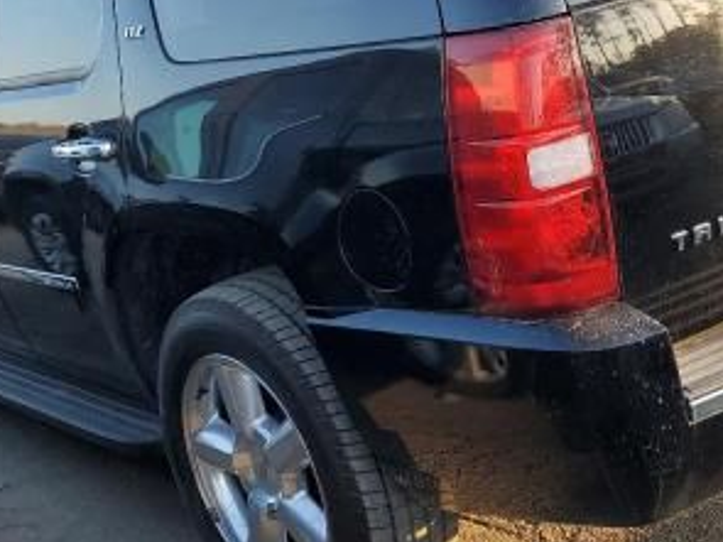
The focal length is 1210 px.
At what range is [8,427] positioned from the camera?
183 inches

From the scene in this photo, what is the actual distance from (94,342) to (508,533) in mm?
1237

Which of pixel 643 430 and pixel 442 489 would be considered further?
pixel 442 489

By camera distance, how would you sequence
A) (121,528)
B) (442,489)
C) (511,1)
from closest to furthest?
(511,1) < (442,489) < (121,528)

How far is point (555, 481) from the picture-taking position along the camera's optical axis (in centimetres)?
223

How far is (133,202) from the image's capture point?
293 centimetres

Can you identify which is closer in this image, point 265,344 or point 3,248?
point 265,344

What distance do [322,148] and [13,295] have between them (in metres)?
1.74

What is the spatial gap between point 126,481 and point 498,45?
2.39m

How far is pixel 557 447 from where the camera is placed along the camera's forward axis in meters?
2.15

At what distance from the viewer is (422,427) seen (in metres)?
2.33

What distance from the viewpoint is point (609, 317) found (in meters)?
2.09

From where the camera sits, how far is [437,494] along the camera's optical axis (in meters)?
2.49

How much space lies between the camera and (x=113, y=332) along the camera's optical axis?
3.24m

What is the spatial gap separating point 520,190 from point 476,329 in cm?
27

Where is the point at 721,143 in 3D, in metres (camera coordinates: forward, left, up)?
(2.21, -0.67, 0.24)

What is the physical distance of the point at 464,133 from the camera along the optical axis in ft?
6.80

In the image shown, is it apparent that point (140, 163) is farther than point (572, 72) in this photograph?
Yes

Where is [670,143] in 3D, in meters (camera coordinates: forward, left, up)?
(2.15, -0.56, 0.23)

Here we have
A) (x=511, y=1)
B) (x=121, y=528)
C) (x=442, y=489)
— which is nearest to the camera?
(x=511, y=1)

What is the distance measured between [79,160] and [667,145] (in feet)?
5.13

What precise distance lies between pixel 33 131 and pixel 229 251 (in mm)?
920

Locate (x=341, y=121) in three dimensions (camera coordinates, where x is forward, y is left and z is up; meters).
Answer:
(2.30, 0.04, 0.28)
